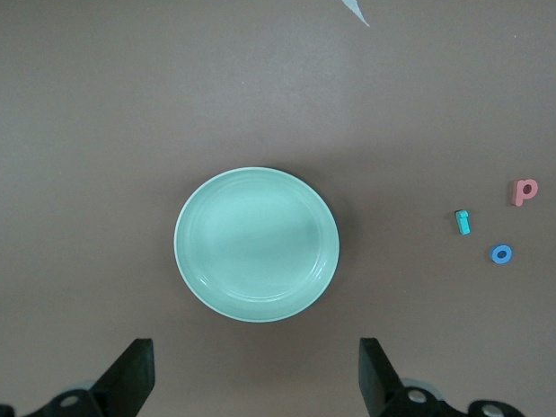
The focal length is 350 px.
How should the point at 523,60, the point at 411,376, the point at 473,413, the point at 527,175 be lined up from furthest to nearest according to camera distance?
the point at 411,376 > the point at 527,175 > the point at 523,60 > the point at 473,413

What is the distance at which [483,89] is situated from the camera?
391 mm

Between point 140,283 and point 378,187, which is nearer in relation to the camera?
point 378,187

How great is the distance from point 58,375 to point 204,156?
1.283 ft

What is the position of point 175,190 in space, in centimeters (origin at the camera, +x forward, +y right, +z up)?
(42.9, -12.6, 2.1)

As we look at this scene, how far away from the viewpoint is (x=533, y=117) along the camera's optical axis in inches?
15.61

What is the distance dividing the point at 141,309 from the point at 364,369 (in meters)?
0.405

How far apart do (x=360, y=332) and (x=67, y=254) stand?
0.403m

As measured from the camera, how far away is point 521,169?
411 millimetres

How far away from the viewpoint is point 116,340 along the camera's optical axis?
48.3 cm

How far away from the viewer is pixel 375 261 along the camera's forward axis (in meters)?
0.445

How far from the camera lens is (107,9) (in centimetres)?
38.1

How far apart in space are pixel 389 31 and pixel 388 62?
0.032 metres

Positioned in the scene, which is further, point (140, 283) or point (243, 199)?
point (140, 283)

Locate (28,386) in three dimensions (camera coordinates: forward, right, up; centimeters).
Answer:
(50.6, -36.8, -26.3)

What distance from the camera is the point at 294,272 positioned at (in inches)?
17.44

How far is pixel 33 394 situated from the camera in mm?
509

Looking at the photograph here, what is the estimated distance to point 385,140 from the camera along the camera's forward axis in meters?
0.408

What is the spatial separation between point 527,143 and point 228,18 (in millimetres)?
371

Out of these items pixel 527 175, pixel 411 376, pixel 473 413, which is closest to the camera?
pixel 473 413

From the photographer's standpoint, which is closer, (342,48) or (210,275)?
(342,48)

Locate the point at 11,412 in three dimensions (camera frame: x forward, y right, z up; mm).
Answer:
(101, -78, -60)

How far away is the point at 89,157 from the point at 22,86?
105 millimetres
